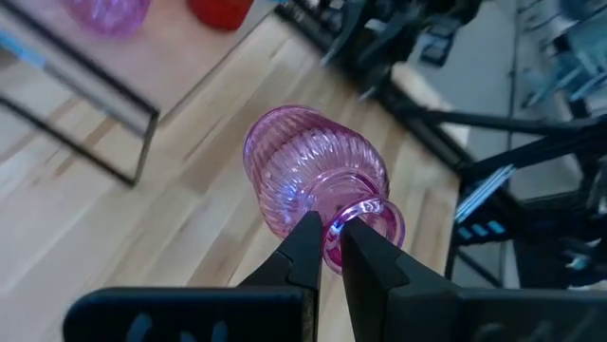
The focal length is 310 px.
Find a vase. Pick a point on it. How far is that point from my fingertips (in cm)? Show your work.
Where the fingertips would meet: at (334, 227), depth ≈ 11.0 cm
Vase: at (315, 166), depth ≈ 12.3 cm
Forward = object depth − fingertip depth = 12.3 − 11.0 = 1.3 cm
Right of the fingertips ≈ -0.6 cm
Down from the fingertips ≈ -2.2 cm
Total distance = √(forward² + right² + down²) = √(1.3² + (-0.6)² + (-2.2)²) = 2.6 cm
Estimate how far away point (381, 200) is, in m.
0.105
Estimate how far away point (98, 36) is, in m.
0.247
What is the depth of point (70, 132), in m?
0.345
